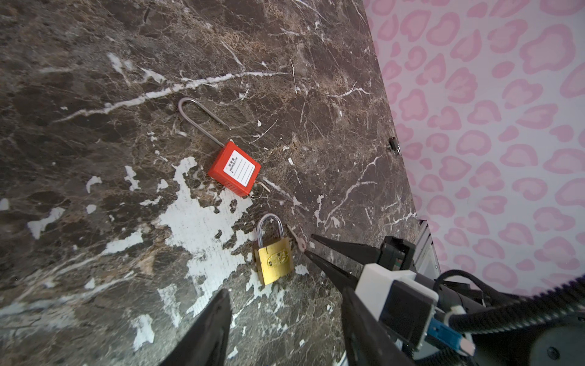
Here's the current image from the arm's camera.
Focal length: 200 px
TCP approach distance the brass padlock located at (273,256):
12 cm
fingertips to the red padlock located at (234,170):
15 cm
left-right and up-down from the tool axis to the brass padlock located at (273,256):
Left: 1 cm, down: 9 cm
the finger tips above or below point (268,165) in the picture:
Below
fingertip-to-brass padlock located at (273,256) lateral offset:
Left: 1 cm
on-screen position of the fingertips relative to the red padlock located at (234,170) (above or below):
Below
